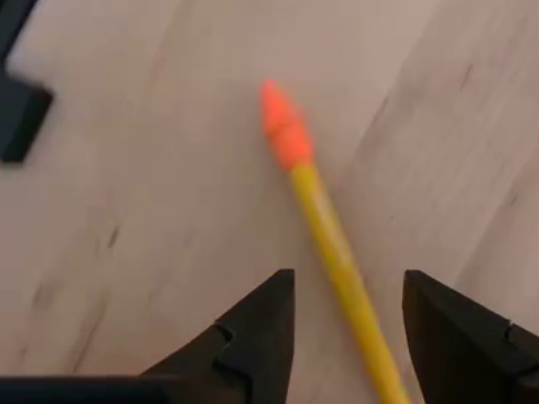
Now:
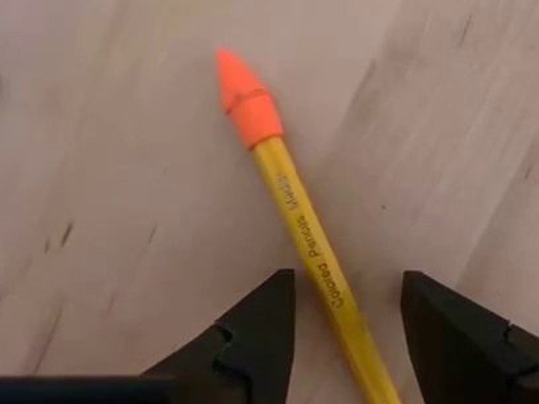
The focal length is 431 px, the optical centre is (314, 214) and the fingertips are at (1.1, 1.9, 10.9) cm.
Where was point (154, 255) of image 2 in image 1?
[190, 256]
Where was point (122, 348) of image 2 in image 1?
[158, 336]
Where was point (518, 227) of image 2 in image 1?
[506, 242]
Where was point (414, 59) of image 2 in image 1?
[424, 97]
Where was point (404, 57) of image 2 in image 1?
[414, 94]
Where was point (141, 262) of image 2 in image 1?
[178, 262]
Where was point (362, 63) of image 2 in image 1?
[377, 97]
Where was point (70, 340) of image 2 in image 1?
[113, 329]
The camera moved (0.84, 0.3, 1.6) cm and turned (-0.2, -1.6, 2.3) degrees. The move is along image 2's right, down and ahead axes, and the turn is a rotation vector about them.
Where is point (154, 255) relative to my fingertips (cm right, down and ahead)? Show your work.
Same point in image 1: (190, 256)
Lens distortion: small
With the camera's turn undone = (190, 256) rotated by (0.2, 1.6, -2.3) degrees = (205, 259)
Parallax in x = 205 - 154 = 51 px
Pixels from centre = 205 - 314 = -109 px
Depth = (focal length × move right - pixels from centre × move ahead) / parallax = (431 × 0.84 - (-109) × 1.6) / 51 = (362.04 - (-174.4)) / 51 = 536.44 / 51 = 10.5 cm
Right of the camera = (x - centre x) × depth / focal length = (154 - 314) × 10.5 / 431 = -3.9 cm
Down from the camera = (y - centre y) × depth / focal length = (255 - 214) × 10.5 / 431 = 1.0 cm
From the fingertips = (right, down, depth) - fingertips = (-3.9, 1.0, 10.5) - (1.1, 1.9, 10.9) = (-5.0, -0.9, -0.4) cm
Would the fingertips close on that exact spot? maybe
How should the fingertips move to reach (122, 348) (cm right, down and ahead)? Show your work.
Same point in image 1: (158, 336)
Lens distortion: small
With the camera's turn undone = (158, 336) rotated by (0.2, 1.6, -2.3) degrees = (177, 339)
Parallax in x = 177 - 122 = 55 px
Pixels from centre = 177 - 314 = -137 px
Depth = (focal length × move right - pixels from centre × move ahead) / parallax = (431 × 0.84 - (-137) × 1.6) / 55 = (362.04 - (-219.2)) / 55 = 581.24 / 55 = 10.6 cm
Right of the camera = (x - centre x) × depth / focal length = (122 - 314) × 10.6 / 431 = -4.7 cm
Down from the camera = (y - centre y) × depth / focal length = (348 - 214) × 10.6 / 431 = 3.3 cm
From the fingertips = (right, down, depth) - fingertips = (-4.7, 3.3, 10.6) - (1.1, 1.9, 10.9) = (-5.8, 1.4, -0.3) cm
Would the fingertips close on that exact spot? no
